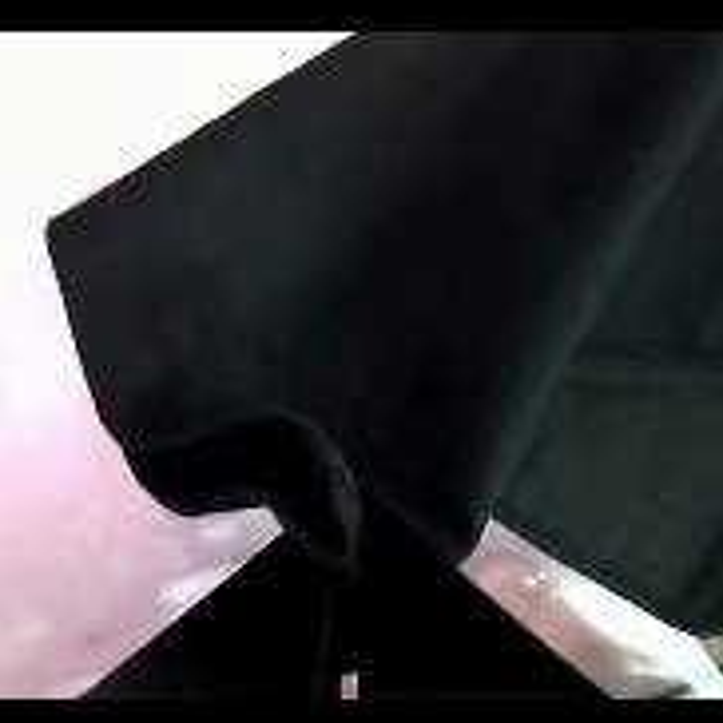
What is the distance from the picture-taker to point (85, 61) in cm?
15.9

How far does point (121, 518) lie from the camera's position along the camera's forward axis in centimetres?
20.6

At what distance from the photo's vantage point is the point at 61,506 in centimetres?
20.0

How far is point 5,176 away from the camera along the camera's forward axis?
0.163 m

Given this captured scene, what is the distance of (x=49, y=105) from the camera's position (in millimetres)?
160

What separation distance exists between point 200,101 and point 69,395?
0.207ft

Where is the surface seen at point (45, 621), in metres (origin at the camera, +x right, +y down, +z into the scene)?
(-0.072, 0.059, 0.214)

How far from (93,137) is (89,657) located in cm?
12.5

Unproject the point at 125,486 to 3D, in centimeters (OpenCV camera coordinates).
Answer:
(-5.0, 2.7, 20.3)

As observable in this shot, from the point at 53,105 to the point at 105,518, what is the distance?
89mm

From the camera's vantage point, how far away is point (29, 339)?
0.588 ft

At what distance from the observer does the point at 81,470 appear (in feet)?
0.648

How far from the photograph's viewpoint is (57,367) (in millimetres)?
184

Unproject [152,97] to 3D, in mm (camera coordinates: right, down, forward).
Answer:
(-36, -46, 165)

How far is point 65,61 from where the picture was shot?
158 mm

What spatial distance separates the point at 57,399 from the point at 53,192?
43 mm

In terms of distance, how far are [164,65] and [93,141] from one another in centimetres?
1.8
